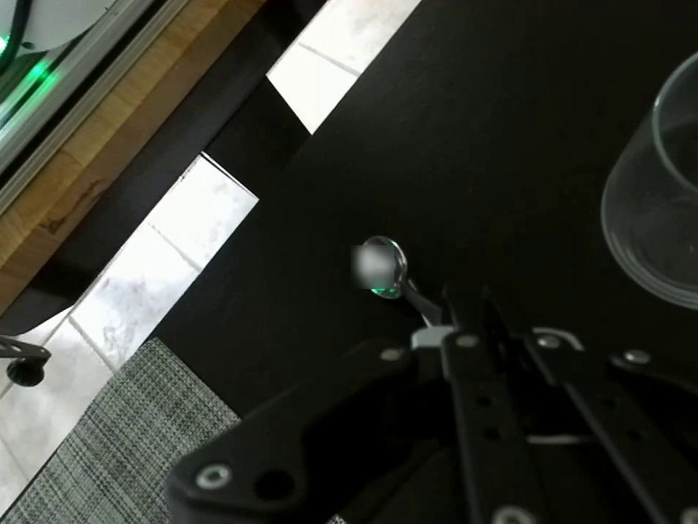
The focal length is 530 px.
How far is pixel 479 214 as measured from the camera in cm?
30.3

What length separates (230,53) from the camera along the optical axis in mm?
488

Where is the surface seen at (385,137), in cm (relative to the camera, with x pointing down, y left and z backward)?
(-8.0, -2.4, -34.3)

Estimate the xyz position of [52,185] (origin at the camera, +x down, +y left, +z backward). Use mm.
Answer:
(-62, 243, -453)

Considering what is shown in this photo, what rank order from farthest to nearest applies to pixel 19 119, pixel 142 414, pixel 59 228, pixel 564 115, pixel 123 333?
pixel 123 333 → pixel 59 228 → pixel 19 119 → pixel 142 414 → pixel 564 115

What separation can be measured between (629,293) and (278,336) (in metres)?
0.196

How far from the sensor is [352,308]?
0.312 meters

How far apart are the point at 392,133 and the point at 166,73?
0.224 meters

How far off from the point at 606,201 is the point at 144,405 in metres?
0.290

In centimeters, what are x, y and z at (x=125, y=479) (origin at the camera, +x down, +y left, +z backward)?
(12.8, 13.1, -32.2)

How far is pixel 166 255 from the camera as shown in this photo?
135.7cm

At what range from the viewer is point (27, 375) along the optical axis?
1.849ft

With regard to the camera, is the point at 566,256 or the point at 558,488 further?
the point at 566,256

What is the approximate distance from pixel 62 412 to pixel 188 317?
3.803ft

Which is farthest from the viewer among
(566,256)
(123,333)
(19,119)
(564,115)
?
(123,333)

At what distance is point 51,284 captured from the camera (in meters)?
0.491

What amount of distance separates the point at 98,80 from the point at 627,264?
42.4 cm

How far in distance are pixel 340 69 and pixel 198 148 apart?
2.900 feet

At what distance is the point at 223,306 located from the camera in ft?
1.128

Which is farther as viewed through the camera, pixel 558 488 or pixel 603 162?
pixel 603 162

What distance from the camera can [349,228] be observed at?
1.083 feet

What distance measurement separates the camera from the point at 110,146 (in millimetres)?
454

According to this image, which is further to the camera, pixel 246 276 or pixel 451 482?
pixel 246 276
